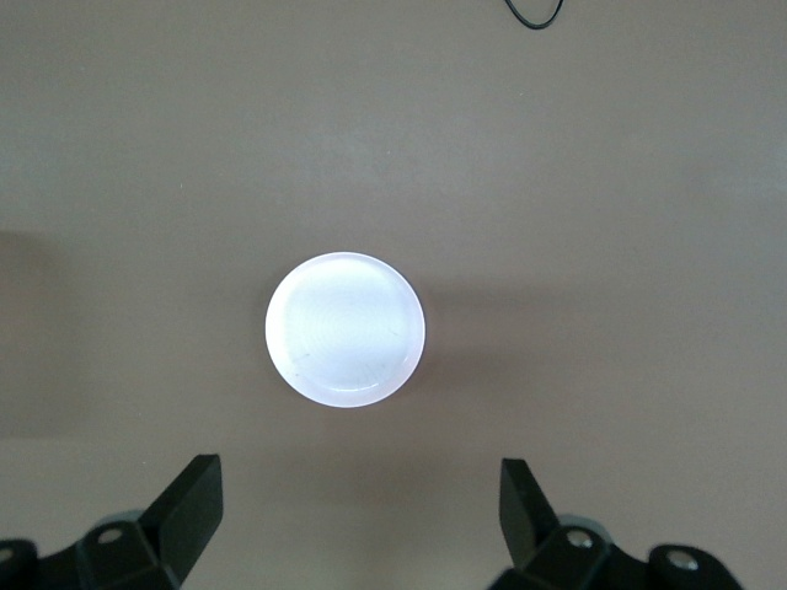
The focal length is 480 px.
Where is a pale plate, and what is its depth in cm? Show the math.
Position in the image: (346, 330)
Opposite edges: (264, 330), (424, 330)
Apparent size = 424 - 264 = 160 px
True size ≈ 18.6 cm
Depth = focal length · true size / apparent size = 480 · 18.6 / 160 = 55.8 cm
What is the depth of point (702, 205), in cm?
55.1
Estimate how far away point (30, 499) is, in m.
0.604
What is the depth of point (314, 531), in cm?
61.2
